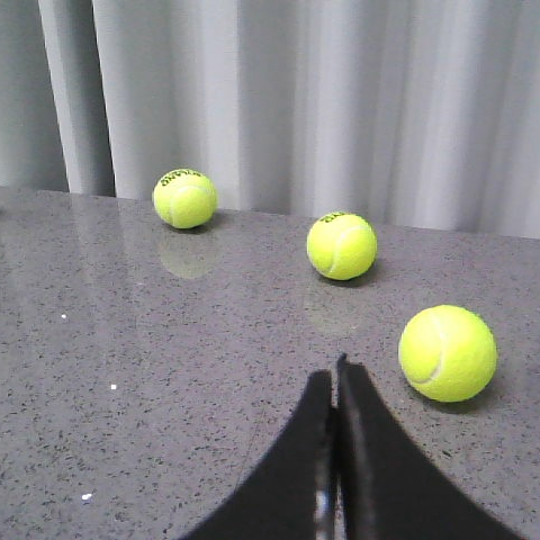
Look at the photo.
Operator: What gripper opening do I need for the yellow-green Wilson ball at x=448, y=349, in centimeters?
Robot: about 6.6 centimeters
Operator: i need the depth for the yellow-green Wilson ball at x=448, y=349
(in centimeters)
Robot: about 36.5 centimeters
